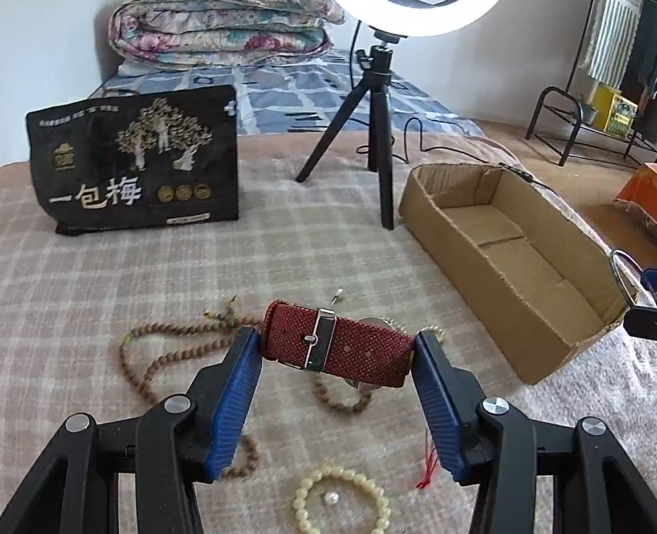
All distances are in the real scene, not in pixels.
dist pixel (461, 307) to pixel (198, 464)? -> Approx. 296 millimetres.
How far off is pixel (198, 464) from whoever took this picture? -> Approx. 63 millimetres.
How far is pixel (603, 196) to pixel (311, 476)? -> Approx. 1927 millimetres.
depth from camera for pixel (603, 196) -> Approx. 1387 millimetres.
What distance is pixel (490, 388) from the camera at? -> Approx. 254 millimetres.
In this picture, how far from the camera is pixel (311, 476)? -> Approx. 196 millimetres.
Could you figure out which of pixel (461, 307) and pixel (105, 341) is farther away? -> Pixel (461, 307).
